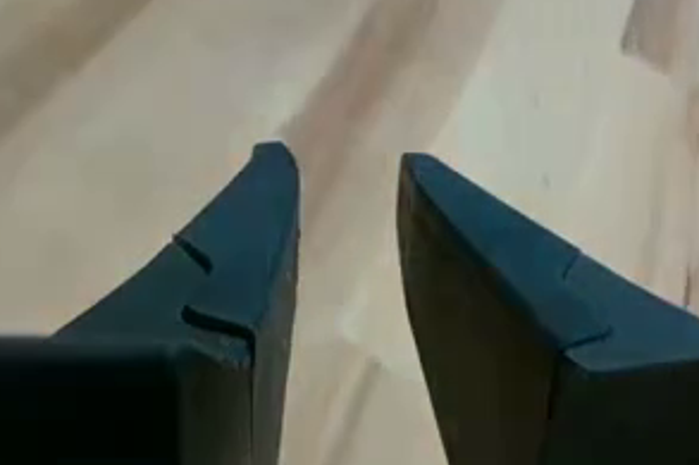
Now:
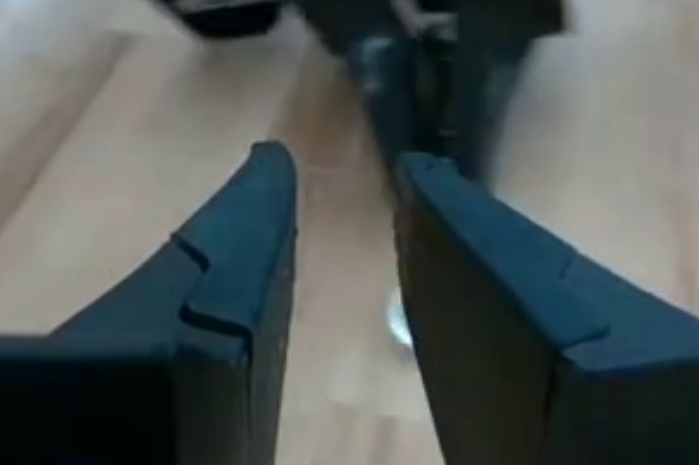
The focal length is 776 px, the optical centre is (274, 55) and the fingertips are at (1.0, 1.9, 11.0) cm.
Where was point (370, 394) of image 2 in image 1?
[366, 330]
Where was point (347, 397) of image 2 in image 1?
[348, 331]
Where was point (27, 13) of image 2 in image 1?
out of view
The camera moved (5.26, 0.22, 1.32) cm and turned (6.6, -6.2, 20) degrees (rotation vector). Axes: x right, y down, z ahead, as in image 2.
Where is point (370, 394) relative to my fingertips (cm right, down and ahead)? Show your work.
In image 1: (366, 330)
Lens distortion: small
With the camera's turn undone = (366, 330) rotated by (-6.6, 6.2, -20) degrees = (570, 375)
Shift in x = 570 - 370 = 200 px
Pixels from centre = 570 - 274 = 296 px
Depth = (focal length * move right - pixels from centre * move ahead) / shift = (776 * 5.26 - 296 * 1.32) / 200 = (4081.76 - 390.72) / 200 = 3691.04 / 200 = 18.5 cm
Right of the camera = (x - centre x) * depth / focal length = (370 - 274) * 18.5 / 776 = 2.3 cm
Down from the camera = (y - centre y) * depth / focal length = (394 - 55) * 18.5 / 776 = 8.1 cm
Offset = (right, down, depth) - fingertips = (2.3, 8.1, 18.5) - (1.0, 1.9, 11.0) = (1.3, 6.2, 7.5) cm
Between the fingers? no
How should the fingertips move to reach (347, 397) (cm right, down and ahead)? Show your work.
In image 1: (348, 331)
Lens distortion: small
With the camera's turn undone = (348, 331) rotated by (-6.6, 6.2, -20) degrees = (551, 382)
Shift in x = 551 - 347 = 204 px
Pixels from centre = 551 - 274 = 277 px
Depth = (focal length * move right - pixels from centre * move ahead) / shift = (776 * 5.26 - 277 * 1.32) / 204 = (4081.76 - 365.64) / 204 = 3716.12 / 204 = 18.2 cm
Right of the camera = (x - centre x) * depth / focal length = (347 - 274) * 18.2 / 776 = 1.7 cm
Down from the camera = (y - centre y) * depth / focal length = (397 - 55) * 18.2 / 776 = 8.0 cm
Offset = (right, down, depth) - fingertips = (1.7, 8.0, 18.2) - (1.0, 1.9, 11.0) = (0.7, 6.1, 7.2) cm
Between the fingers? no
